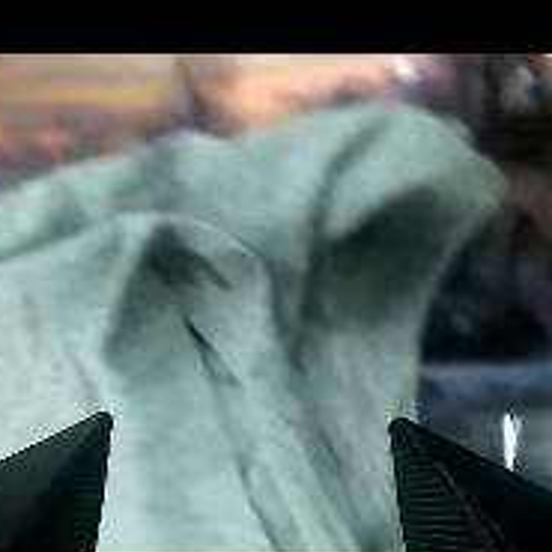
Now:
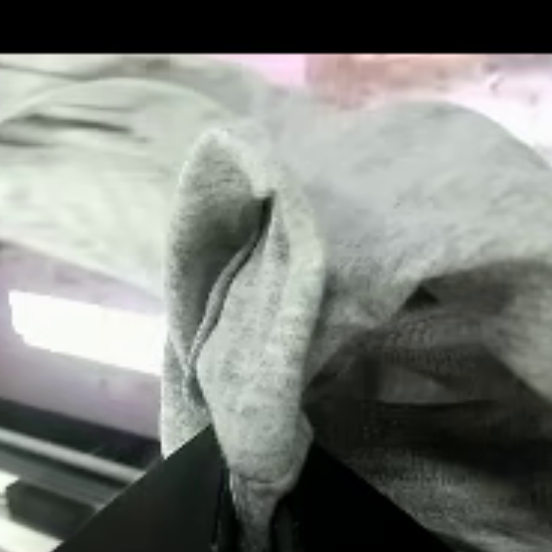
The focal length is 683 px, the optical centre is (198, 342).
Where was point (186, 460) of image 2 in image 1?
on the gripper
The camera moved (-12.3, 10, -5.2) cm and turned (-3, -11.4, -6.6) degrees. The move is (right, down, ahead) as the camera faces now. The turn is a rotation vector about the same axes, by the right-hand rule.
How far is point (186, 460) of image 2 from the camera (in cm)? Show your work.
Same point in image 1: it moves with the camera, so can't triangulate
Depth by eye ≈ 13.9 cm
